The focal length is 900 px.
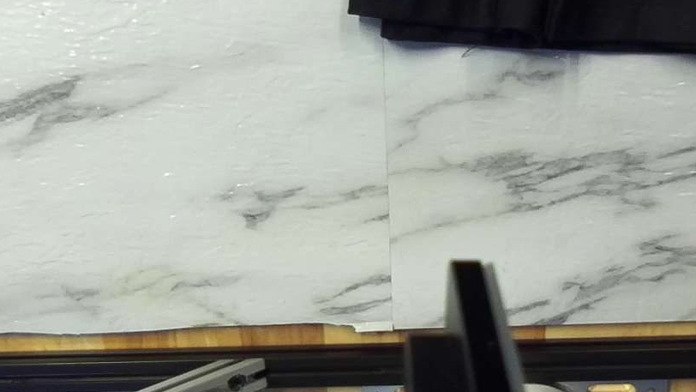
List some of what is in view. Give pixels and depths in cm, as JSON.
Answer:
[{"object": "dark rail", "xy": [336, 365], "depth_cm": 53.4}]

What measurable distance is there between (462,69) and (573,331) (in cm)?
16.8

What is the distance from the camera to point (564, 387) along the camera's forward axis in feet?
1.758

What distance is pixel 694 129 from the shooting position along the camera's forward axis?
0.498 meters

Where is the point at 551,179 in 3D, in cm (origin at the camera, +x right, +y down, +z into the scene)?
(11.4, -0.9, 50.8)

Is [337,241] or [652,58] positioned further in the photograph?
[337,241]

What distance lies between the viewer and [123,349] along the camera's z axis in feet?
1.790

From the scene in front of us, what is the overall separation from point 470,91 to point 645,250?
0.137m

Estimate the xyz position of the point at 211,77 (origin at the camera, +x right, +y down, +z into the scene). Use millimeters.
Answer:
(-74, -64, 502)

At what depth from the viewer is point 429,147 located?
50.7 cm

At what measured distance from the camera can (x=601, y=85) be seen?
0.495 m

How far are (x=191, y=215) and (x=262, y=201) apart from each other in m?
0.042

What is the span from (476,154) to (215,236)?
0.156 meters

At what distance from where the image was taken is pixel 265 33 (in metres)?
0.496

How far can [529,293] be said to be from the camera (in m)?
0.525

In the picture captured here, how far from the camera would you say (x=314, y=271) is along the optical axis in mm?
527

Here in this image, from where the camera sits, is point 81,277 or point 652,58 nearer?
point 652,58
